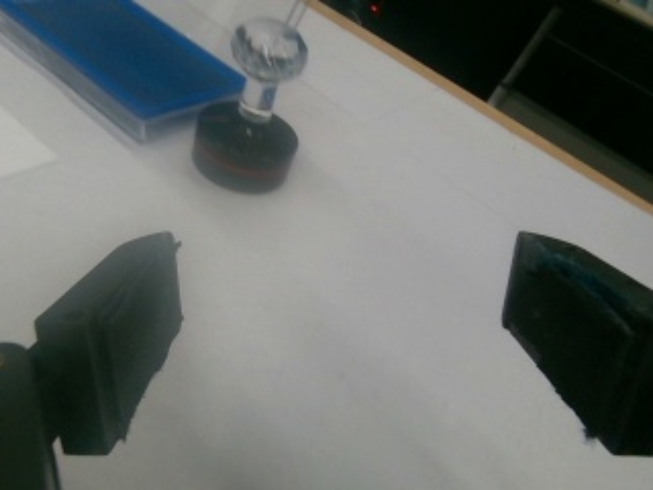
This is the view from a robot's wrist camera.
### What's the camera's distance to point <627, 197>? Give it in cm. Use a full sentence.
The range from the camera to point <627, 197> is 44.9 centimetres.

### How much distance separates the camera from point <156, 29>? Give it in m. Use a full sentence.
From where the picture was taken, point <156, 29> is about 0.283 metres away.

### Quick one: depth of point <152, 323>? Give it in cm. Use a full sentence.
From the viewpoint of this photo, point <152, 323> is 8.1 centimetres away.

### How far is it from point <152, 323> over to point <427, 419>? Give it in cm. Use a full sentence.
In the real scene, point <152, 323> and point <427, 419> are separated by 12.7 centimetres, point to point.

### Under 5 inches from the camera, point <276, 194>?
No

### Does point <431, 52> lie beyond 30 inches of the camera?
Yes

